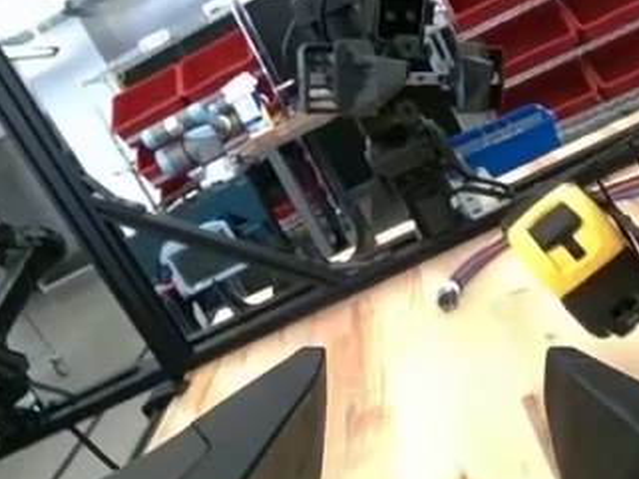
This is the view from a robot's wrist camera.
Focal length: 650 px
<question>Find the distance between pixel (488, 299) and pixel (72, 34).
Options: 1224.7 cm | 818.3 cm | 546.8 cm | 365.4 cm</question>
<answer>546.8 cm</answer>
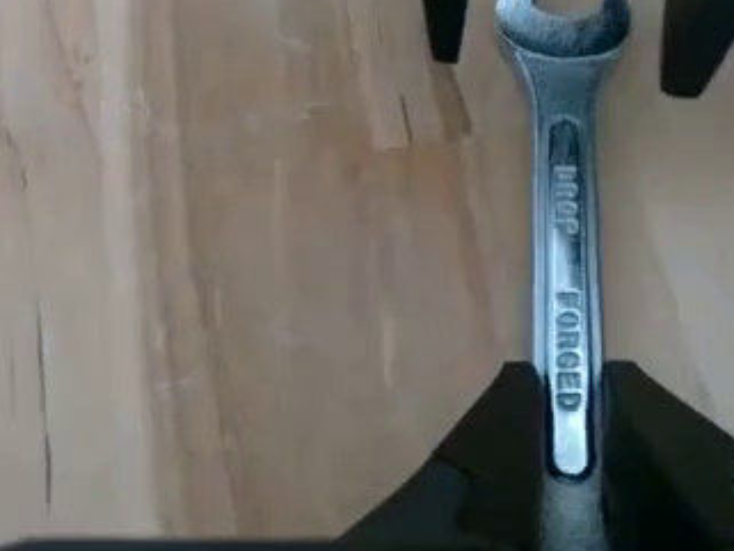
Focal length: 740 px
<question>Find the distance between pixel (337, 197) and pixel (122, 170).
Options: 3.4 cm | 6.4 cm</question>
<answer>3.4 cm</answer>
